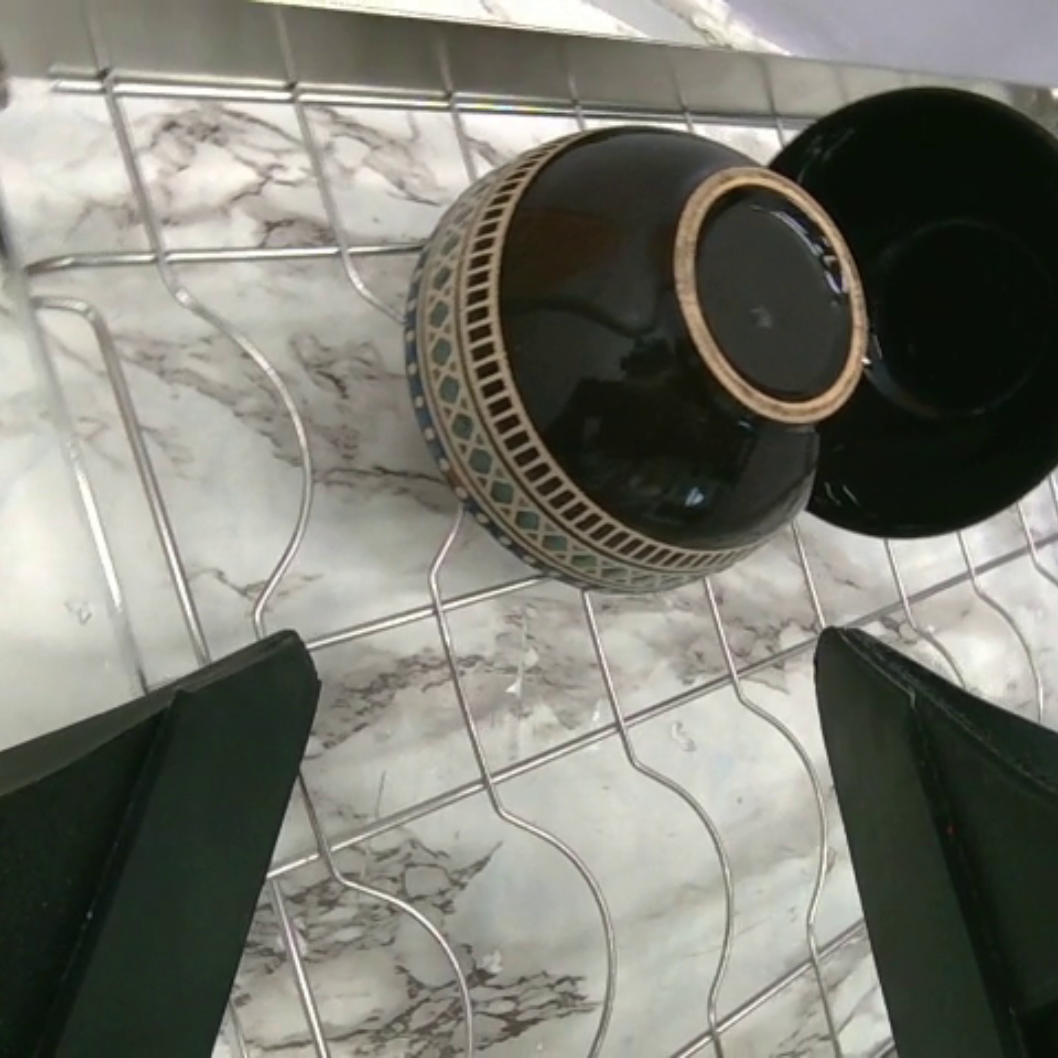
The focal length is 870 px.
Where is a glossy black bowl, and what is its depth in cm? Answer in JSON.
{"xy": [975, 221], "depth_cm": 21.5}
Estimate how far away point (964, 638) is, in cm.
36.4
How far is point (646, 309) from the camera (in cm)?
16.4
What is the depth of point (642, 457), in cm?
17.1
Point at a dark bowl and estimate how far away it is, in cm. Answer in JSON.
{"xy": [635, 331], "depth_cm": 16.5}
